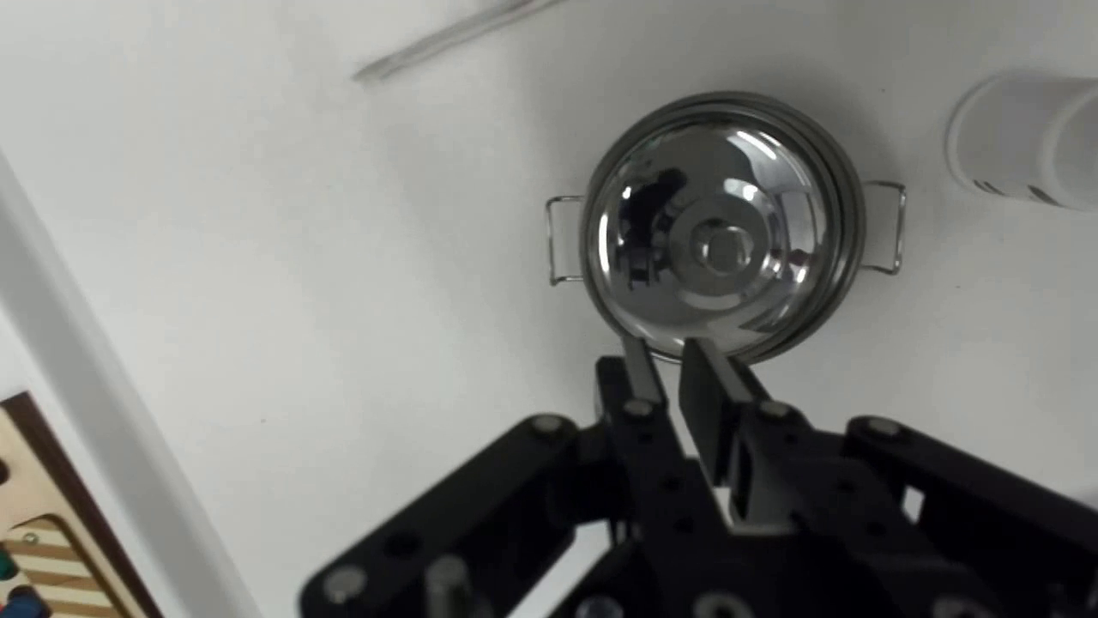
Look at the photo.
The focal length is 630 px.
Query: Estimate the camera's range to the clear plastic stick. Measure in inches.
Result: 9.8 inches.
